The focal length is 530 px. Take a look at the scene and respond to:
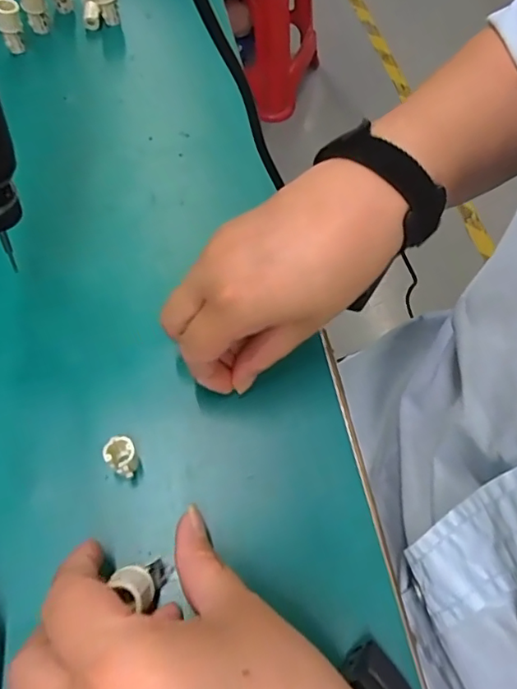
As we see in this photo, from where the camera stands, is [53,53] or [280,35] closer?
[53,53]

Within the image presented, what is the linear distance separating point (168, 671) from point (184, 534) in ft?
0.230

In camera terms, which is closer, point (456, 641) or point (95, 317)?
point (456, 641)

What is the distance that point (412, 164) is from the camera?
25.3 cm

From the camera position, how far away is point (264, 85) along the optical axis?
4.210ft

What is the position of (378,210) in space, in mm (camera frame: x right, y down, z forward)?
(56, -64, 240)

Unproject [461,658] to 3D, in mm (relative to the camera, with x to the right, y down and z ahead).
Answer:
(87, 131, 244)

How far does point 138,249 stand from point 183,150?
0.090 metres

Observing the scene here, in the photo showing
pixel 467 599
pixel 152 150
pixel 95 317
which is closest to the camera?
pixel 467 599

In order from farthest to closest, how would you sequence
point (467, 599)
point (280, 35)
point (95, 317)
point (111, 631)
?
point (280, 35)
point (95, 317)
point (467, 599)
point (111, 631)

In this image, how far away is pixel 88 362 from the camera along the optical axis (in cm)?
32.8

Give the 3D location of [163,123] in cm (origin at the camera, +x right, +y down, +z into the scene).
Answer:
(-7.4, -17.3, 39.7)

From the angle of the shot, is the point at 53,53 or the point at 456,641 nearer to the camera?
the point at 456,641

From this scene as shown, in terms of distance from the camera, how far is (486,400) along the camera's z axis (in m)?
0.204

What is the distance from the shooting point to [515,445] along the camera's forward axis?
0.617 feet

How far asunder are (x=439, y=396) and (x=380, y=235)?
108 millimetres

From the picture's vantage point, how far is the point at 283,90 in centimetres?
133.5

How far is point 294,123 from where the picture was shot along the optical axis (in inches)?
66.12

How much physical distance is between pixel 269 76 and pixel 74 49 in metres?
0.949

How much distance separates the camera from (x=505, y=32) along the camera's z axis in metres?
0.302

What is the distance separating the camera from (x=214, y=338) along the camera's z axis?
25.7 centimetres

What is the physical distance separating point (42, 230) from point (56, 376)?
0.320ft

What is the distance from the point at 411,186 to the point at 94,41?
0.351 metres
